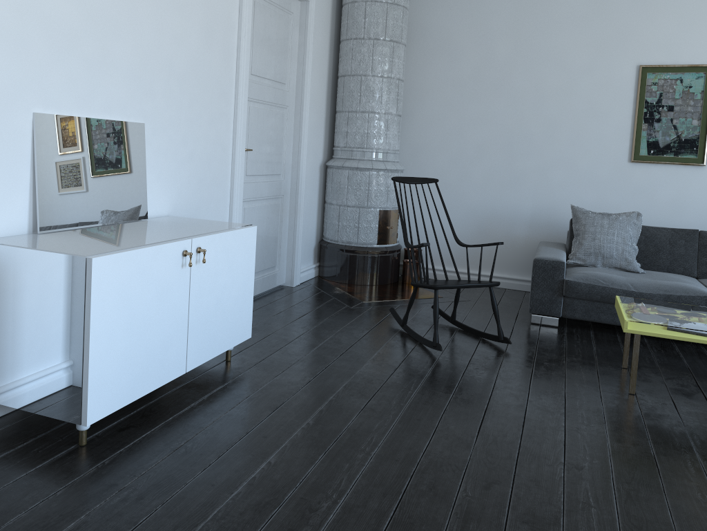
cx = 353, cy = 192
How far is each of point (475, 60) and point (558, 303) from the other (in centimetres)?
238

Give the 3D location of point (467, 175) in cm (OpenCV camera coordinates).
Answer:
(106, -16, 563)

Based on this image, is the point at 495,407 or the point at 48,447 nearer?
the point at 48,447

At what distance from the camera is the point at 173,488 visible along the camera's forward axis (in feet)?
6.69

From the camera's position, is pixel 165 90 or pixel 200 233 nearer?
pixel 165 90

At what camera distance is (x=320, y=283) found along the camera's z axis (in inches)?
209

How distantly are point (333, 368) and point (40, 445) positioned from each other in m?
1.45

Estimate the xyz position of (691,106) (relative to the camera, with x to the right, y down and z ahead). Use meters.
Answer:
(2.78, -0.71, 5.00)

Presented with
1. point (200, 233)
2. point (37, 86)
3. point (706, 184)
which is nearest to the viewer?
point (37, 86)

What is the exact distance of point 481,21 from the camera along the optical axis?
5532 mm

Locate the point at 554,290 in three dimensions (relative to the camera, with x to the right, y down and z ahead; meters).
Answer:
(1.43, 0.69, 4.31)

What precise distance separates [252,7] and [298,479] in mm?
3166

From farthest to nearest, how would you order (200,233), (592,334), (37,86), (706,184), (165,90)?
(200,233)
(706,184)
(592,334)
(165,90)
(37,86)

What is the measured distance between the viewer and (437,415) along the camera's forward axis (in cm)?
274

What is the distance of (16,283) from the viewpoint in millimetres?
2259

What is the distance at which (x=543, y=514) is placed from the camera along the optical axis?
2.02 metres

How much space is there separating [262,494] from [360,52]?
3942mm

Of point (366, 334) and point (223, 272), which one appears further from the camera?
point (366, 334)

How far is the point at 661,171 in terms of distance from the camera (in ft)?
16.7

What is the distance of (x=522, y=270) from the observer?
551 cm

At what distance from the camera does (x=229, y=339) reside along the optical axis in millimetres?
3086

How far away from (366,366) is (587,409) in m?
1.13

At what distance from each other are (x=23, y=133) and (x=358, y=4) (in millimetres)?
3406
